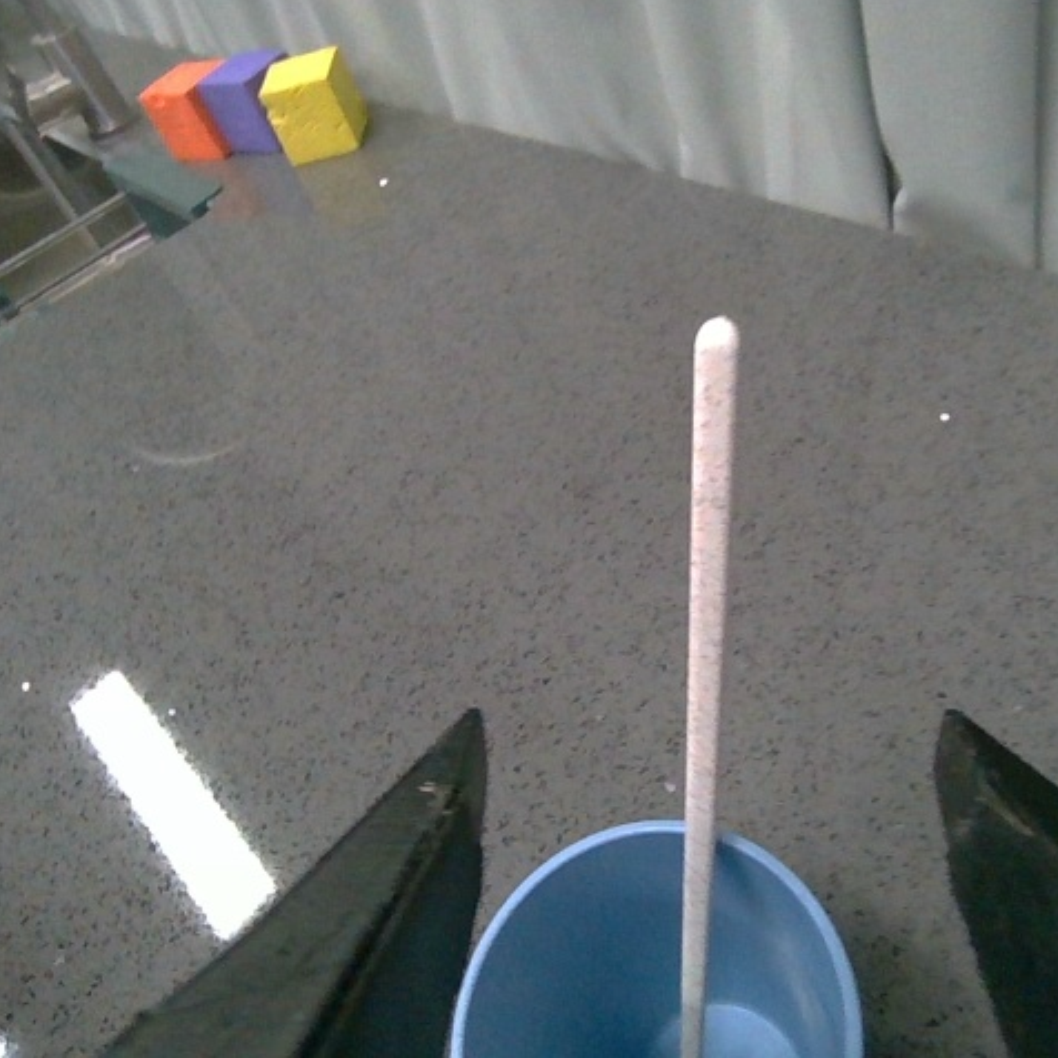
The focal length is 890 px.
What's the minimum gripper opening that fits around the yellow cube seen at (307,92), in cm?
roughly 7.3 cm
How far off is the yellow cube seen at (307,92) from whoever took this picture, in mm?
689 mm, roughly.
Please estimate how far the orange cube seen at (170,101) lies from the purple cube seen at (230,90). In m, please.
My estimate is 0.069 m.
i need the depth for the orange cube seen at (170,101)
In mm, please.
That's 748 mm.
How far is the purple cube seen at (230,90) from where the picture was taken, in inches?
The purple cube seen at (230,90) sits about 28.4 in away.
